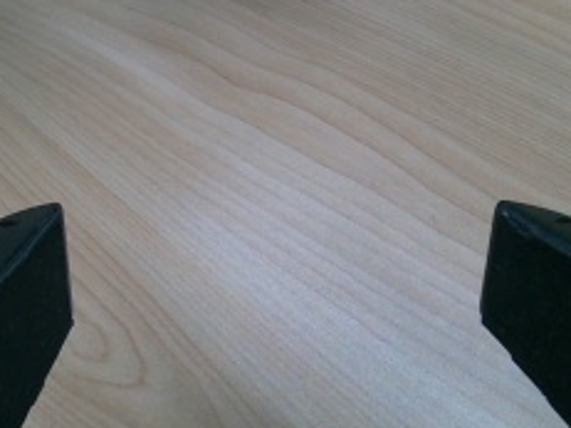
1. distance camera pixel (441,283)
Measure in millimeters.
178 mm.
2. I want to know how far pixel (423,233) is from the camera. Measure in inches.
7.4 in.
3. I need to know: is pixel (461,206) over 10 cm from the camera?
Yes.
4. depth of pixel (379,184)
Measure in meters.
0.198 m.
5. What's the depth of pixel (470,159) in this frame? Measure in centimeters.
20.7 cm.
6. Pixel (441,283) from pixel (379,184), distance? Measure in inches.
1.6 in.
